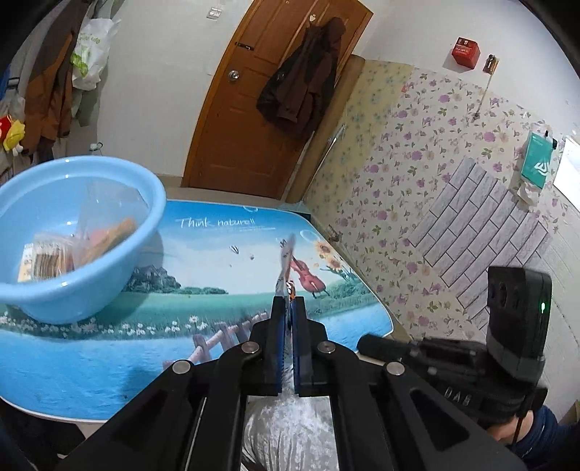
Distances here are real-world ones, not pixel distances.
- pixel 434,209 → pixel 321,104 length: 1.05 m
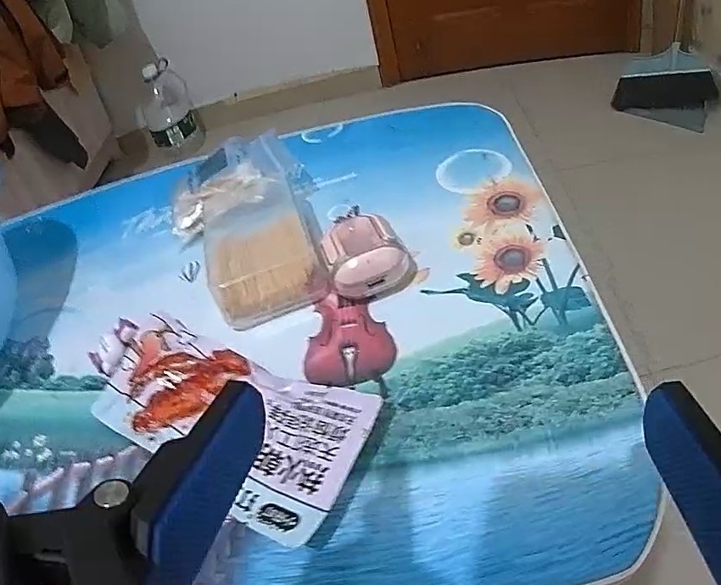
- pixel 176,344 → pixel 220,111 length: 1.59 m
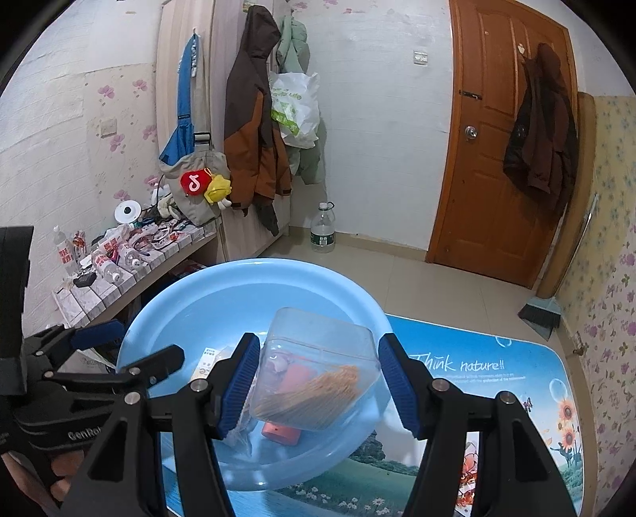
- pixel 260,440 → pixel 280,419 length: 0.13 m
